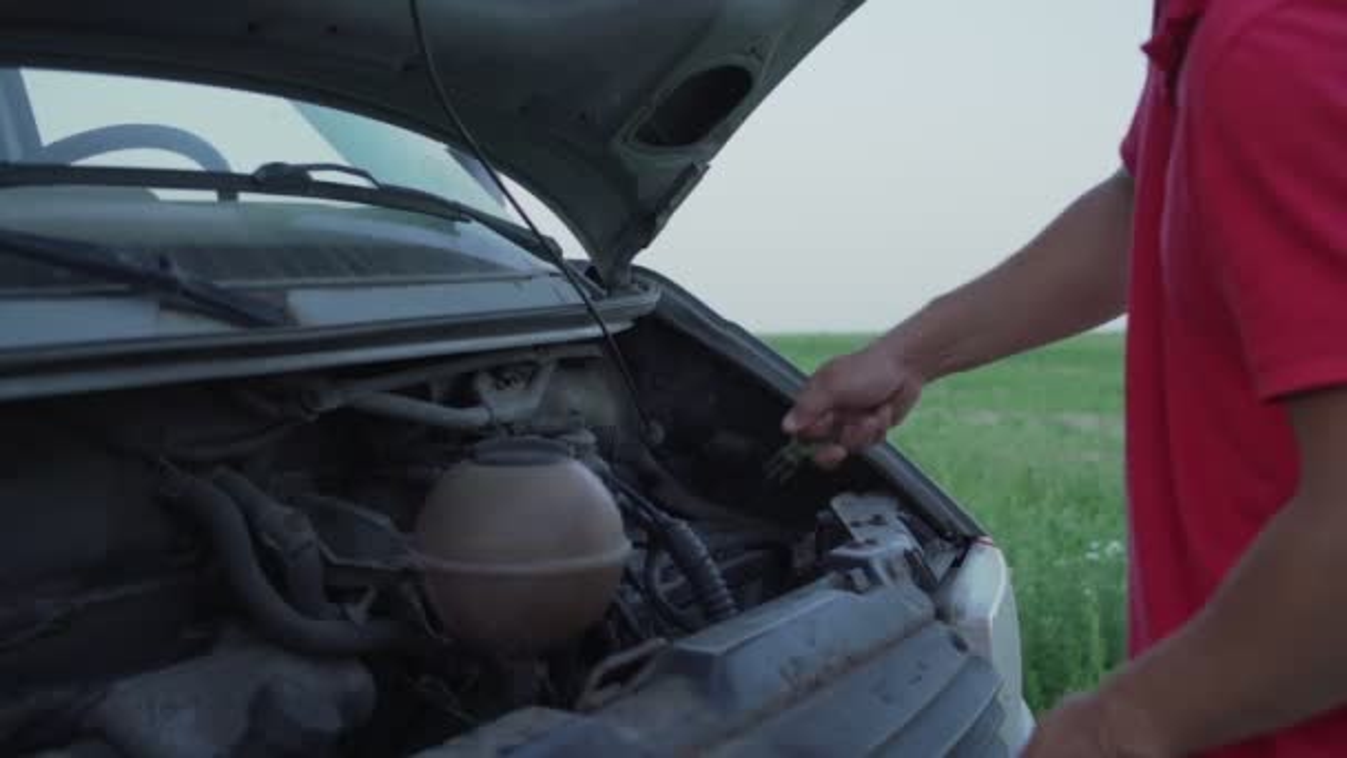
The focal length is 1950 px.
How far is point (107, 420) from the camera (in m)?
1.593
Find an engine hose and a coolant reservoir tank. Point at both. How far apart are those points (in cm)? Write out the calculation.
Engine hose: at (264, 592), depth ≈ 160.1 cm
Coolant reservoir tank: at (519, 548), depth ≈ 157.9 cm
Gap across the image ≈ 21.4 cm
Depth gap = 160.1 - 157.9 = 2.2 cm
Total distance = √(gap across the image² + depth gap²) = √(21.4² + 2.2²) = 21.5 cm
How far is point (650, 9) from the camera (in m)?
1.905
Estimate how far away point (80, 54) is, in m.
1.706
